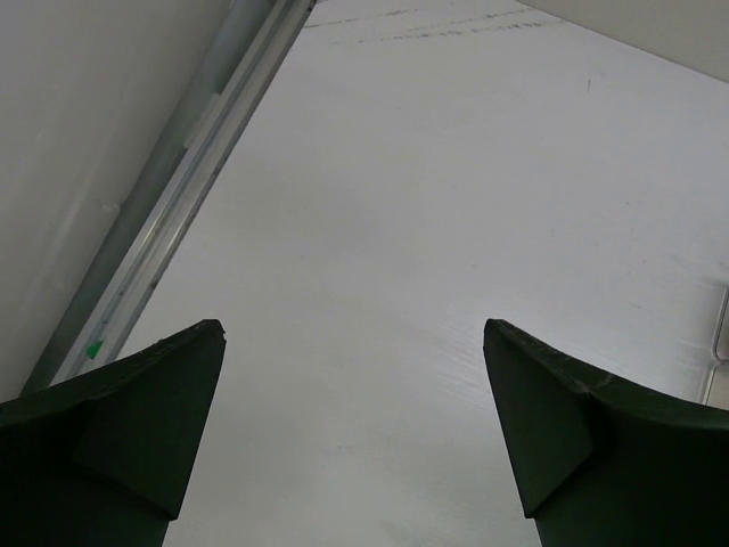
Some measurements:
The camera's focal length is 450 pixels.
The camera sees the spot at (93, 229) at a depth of 43 cm.
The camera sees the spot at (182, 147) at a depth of 47 cm.
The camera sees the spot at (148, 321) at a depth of 38 cm.
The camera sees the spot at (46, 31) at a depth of 30 cm.
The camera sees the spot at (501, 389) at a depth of 13 cm.
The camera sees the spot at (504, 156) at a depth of 43 cm.
